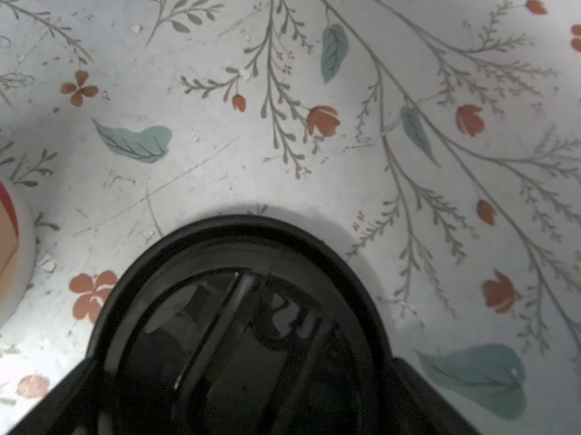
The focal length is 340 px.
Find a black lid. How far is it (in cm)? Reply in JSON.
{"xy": [240, 347], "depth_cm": 9.9}
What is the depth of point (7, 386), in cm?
10.3
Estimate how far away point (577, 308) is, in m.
0.11
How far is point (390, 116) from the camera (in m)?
0.13
